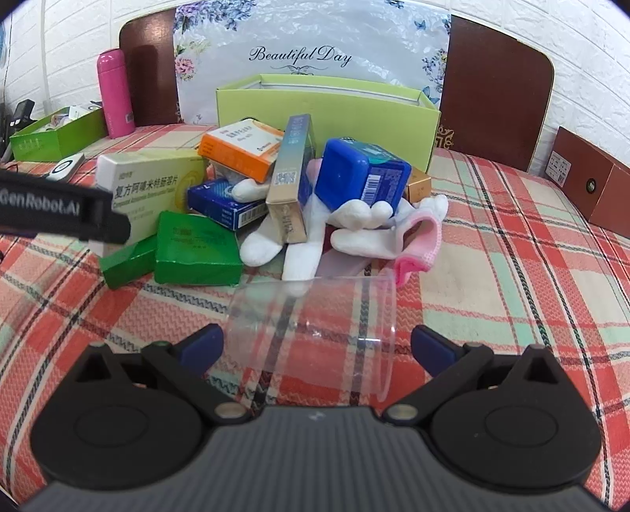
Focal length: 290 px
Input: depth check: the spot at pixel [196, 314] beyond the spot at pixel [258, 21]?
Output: no
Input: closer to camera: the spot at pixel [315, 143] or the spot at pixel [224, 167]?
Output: the spot at pixel [224, 167]
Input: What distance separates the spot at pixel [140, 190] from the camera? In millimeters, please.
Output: 167 millimeters
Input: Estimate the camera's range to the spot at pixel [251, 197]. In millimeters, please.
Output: 219 millimeters
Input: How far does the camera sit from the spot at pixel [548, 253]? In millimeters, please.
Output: 259 millimeters
